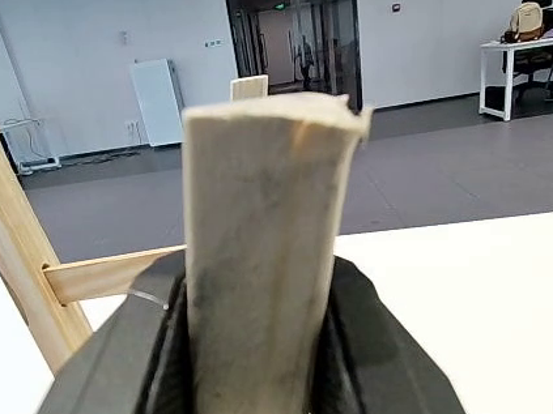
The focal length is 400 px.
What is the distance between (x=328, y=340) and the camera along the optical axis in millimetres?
65

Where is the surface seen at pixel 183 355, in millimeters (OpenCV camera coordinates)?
(-16, 25, 66)

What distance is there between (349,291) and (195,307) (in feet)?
0.090

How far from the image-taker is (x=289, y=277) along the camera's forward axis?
6.3 cm

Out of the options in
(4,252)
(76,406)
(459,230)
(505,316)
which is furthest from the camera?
(459,230)

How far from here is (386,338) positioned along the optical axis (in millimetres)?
62

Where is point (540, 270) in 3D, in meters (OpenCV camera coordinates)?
(0.244, 0.060, 0.378)

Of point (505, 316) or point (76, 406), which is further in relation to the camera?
point (505, 316)

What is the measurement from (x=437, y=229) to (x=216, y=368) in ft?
1.521

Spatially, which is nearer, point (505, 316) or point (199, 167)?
point (199, 167)

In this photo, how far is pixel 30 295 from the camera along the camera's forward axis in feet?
0.644

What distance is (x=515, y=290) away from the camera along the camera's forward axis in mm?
354

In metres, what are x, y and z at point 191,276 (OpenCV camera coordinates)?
(-0.014, 0.011, 0.064)

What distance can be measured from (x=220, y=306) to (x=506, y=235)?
0.466 meters

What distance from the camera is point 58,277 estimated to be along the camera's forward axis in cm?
20.1

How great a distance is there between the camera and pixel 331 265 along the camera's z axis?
0.213ft

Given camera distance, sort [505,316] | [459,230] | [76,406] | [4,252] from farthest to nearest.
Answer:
[459,230]
[505,316]
[4,252]
[76,406]

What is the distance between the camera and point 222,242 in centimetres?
6.2

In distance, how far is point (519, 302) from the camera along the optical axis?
1.111ft

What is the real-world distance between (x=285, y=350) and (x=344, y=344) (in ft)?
0.035
